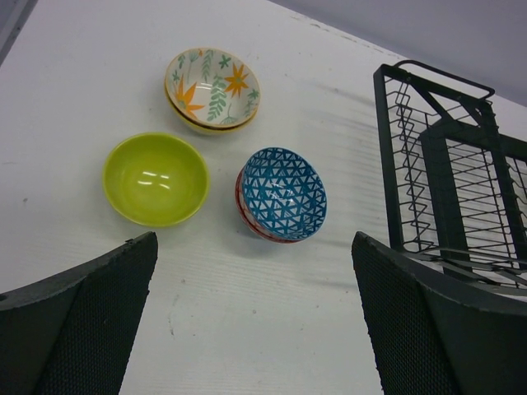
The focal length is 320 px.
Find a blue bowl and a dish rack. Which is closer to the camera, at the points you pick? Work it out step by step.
Blue bowl: pixel (284, 193), depth: about 43.2 cm
Dish rack: pixel (445, 207), depth: about 49.6 cm
Depths: 43.2 < 49.6
Closer to the camera: blue bowl
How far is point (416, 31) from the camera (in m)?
0.658
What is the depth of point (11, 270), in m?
0.319
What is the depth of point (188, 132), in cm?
44.1
